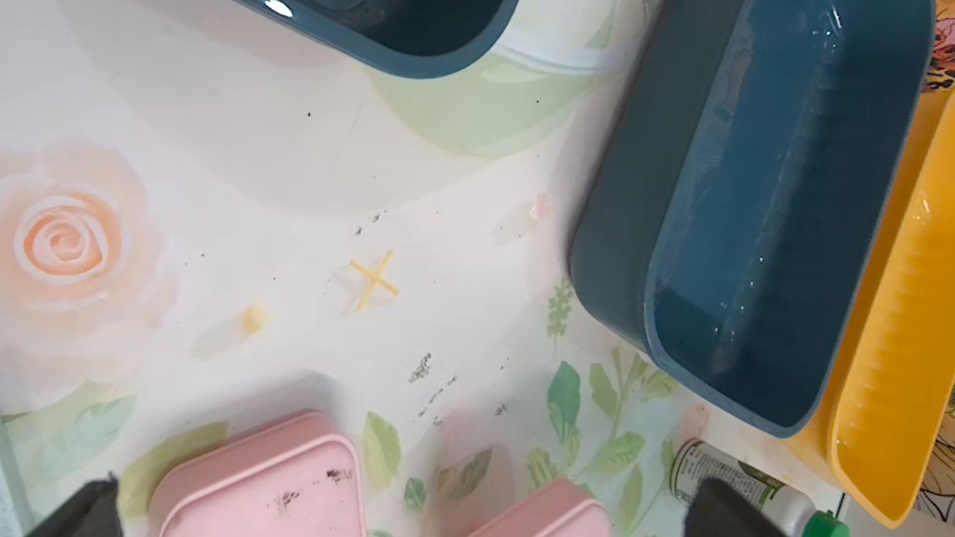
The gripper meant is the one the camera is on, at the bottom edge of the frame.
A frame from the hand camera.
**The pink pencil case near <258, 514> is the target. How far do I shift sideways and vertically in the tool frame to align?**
It's 0.063 metres left and 0.133 metres down.

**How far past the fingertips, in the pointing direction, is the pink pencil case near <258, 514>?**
Around 0.094 metres to go.

